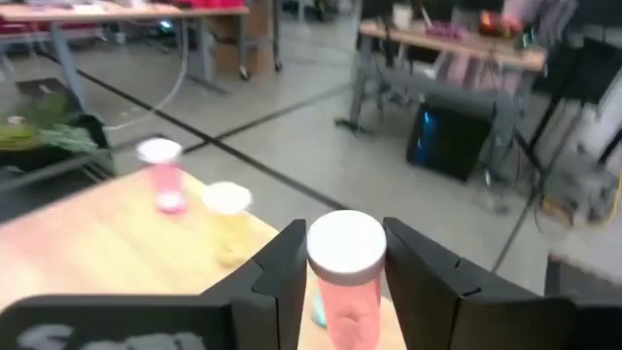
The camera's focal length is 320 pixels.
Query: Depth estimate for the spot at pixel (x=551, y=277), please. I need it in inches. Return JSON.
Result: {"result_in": 62.8}
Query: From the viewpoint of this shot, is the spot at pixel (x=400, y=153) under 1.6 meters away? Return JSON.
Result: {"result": false}
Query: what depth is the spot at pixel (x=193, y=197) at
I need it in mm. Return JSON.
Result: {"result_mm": 300}
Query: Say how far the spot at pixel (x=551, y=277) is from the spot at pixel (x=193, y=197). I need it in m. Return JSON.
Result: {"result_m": 1.931}
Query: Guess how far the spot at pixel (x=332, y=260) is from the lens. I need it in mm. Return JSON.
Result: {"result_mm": 87}
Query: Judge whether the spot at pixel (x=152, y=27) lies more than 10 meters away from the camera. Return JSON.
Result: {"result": false}
